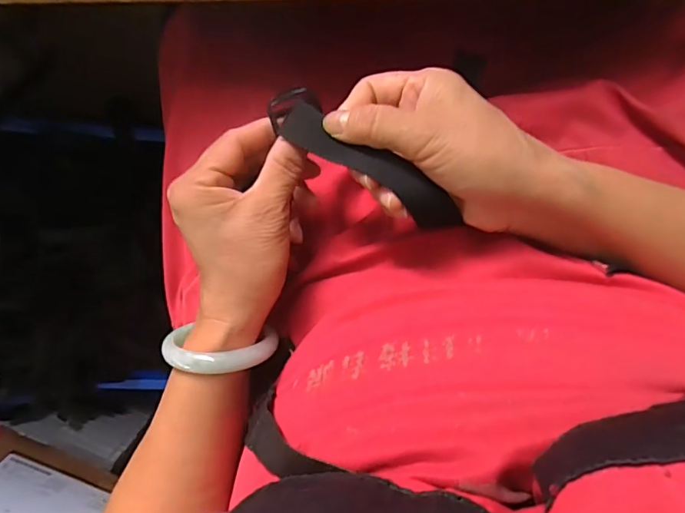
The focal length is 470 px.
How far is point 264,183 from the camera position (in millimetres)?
269

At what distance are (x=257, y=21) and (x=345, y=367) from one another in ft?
0.933

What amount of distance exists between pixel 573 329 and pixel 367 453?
114 mm

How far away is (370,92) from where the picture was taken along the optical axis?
27.4 cm

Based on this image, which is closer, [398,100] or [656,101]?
[398,100]

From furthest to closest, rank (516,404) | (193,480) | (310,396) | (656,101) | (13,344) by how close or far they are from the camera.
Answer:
(13,344)
(656,101)
(193,480)
(310,396)
(516,404)

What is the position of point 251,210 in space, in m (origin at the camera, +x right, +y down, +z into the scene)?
(-0.052, -0.026, 0.265)

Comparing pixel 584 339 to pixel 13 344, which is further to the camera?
pixel 13 344

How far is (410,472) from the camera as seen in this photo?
0.664 feet

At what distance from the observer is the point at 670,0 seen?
0.382 meters

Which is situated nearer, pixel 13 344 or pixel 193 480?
pixel 193 480

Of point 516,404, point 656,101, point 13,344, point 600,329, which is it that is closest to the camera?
point 516,404

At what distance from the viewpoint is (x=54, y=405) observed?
0.734m

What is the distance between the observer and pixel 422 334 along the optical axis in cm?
24.0

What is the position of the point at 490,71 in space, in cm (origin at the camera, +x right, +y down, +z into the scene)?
(13.5, -16.8, 42.8)

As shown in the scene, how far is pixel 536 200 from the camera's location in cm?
23.8

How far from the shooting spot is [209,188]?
0.263 m

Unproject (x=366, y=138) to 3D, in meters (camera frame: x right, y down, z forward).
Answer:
(0.013, -0.063, 0.251)

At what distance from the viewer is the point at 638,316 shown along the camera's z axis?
0.766ft

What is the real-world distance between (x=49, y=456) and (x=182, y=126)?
630 millimetres

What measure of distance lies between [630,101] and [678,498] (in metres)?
0.307

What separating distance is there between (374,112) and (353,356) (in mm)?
129
